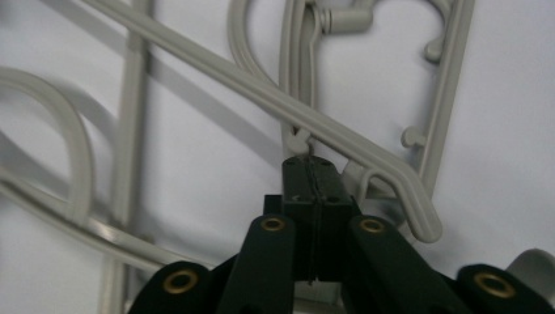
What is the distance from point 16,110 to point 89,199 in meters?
0.071

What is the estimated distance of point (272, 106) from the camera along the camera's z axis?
104 millimetres

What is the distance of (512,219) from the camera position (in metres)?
0.132

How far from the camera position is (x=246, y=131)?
0.146 m

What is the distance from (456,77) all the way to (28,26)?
0.246 meters

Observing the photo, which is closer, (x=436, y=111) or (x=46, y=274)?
(x=46, y=274)

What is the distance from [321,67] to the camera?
6.23 inches

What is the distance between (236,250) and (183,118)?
72 mm

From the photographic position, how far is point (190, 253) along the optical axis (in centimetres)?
12.8

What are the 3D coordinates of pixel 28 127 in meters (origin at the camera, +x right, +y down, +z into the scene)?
(-0.130, -0.016, 0.147)

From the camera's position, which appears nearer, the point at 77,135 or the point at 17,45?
the point at 77,135

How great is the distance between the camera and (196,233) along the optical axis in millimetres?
130

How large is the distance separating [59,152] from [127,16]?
0.076m

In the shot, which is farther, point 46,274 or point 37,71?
point 37,71

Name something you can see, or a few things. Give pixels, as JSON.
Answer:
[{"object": "diagonal hanger bar", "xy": [262, 92]}]

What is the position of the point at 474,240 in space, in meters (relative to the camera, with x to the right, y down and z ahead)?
(0.091, 0.038, 0.129)

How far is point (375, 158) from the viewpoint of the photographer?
0.095 metres

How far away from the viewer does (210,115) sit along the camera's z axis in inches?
5.87
